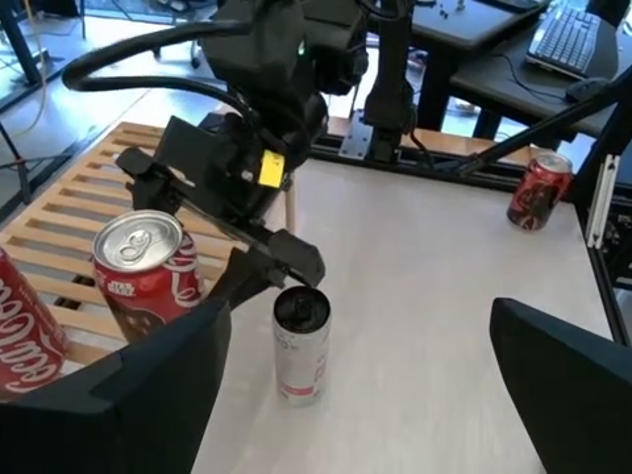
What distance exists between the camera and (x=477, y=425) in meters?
0.482

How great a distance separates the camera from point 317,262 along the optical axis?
0.293 meters

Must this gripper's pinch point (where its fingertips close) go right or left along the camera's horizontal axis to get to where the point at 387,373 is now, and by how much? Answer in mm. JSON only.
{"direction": "right", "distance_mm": 78}

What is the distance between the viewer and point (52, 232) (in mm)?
439

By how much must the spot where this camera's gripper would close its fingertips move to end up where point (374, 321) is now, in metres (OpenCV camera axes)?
(0.069, 0.095, 0.467)

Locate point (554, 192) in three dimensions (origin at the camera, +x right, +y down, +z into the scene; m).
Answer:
(0.368, -0.068, 0.652)

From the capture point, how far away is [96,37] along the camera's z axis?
3.036 m

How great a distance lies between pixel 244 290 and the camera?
302 millimetres

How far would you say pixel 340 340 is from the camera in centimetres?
55.4

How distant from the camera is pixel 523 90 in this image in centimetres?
94.2

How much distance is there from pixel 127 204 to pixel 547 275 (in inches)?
23.55

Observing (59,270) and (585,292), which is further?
(585,292)

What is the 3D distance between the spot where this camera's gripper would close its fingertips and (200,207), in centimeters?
22.9

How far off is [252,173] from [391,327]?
368mm

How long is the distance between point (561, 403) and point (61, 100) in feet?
9.760

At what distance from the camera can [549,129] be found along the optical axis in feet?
2.266

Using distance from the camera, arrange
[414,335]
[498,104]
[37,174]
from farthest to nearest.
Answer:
[37,174] → [498,104] → [414,335]

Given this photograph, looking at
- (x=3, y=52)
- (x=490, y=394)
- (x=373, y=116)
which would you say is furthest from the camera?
(x=3, y=52)

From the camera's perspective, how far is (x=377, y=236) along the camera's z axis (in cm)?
69.2

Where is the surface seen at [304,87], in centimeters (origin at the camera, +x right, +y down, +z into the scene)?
(-0.7, -9.9, 28.3)

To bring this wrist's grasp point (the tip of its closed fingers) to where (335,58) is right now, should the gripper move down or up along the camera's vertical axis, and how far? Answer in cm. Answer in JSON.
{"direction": "up", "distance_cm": 14.6}

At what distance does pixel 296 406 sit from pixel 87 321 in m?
0.246

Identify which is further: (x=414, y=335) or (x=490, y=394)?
(x=414, y=335)

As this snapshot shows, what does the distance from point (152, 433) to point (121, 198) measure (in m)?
0.456

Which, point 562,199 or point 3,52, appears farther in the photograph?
point 3,52

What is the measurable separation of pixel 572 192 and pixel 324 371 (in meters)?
0.593

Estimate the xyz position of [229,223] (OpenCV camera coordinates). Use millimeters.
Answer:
(-64, -10, 317)
